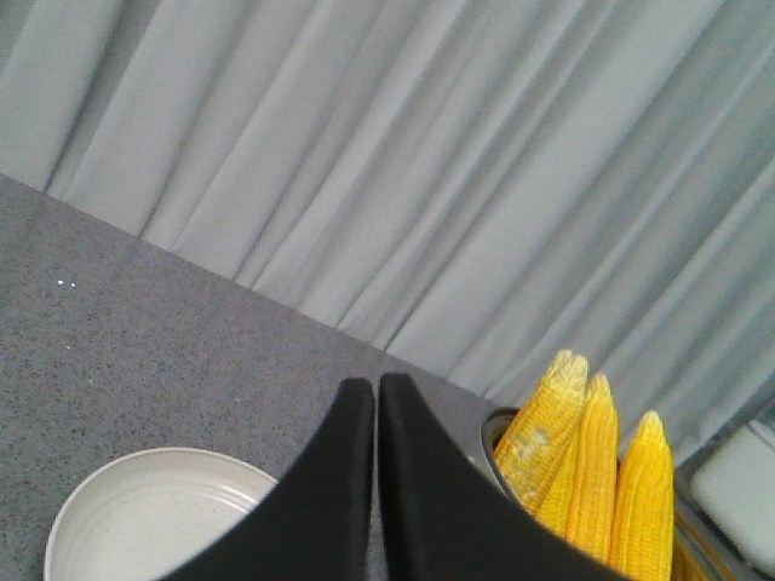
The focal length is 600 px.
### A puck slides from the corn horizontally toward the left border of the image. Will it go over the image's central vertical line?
yes

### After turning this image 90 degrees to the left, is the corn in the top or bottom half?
top

